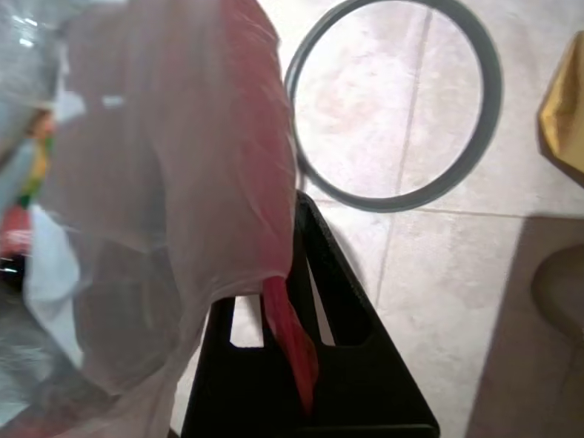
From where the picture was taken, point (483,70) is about 23.1 inches away.
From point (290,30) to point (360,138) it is 5.9 inches.
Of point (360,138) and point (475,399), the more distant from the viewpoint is point (475,399).
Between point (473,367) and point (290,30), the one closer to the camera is point (290,30).
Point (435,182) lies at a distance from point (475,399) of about 13.2 inches.
